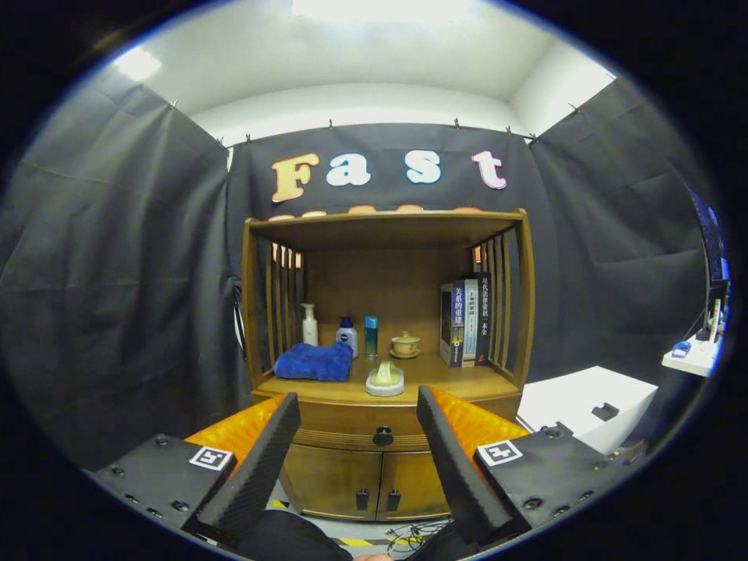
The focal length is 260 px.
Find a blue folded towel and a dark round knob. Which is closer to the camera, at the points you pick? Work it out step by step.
Blue folded towel: at (314, 362), depth ≈ 54.7 cm
Dark round knob: at (383, 436), depth ≈ 39.9 cm
Compare the depths: 39.9 < 54.7
Closer to the camera: dark round knob
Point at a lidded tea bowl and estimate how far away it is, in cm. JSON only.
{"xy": [405, 344], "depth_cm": 72.3}
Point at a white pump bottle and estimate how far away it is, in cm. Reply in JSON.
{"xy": [309, 325], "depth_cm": 75.7}
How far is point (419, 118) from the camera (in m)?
1.426
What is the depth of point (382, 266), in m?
0.825
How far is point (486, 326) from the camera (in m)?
0.599
